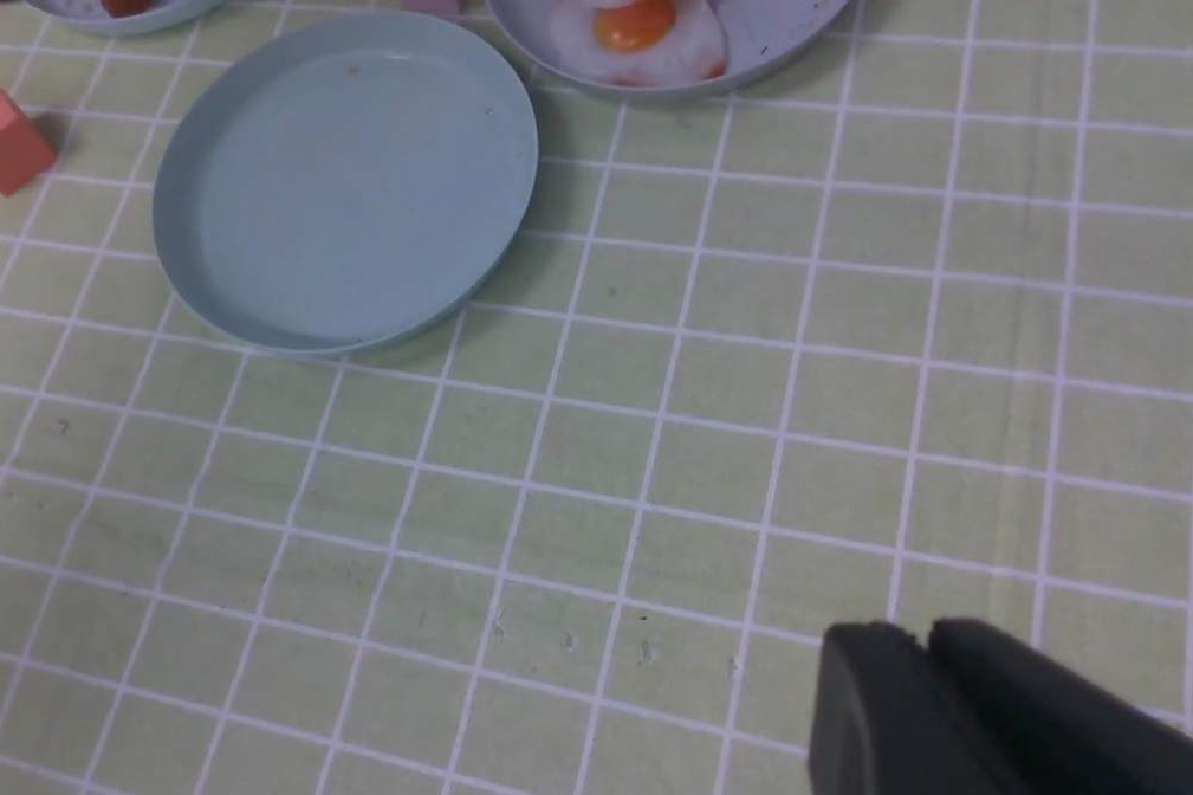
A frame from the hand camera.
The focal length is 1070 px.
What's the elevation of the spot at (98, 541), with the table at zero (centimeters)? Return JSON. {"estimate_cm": 0}
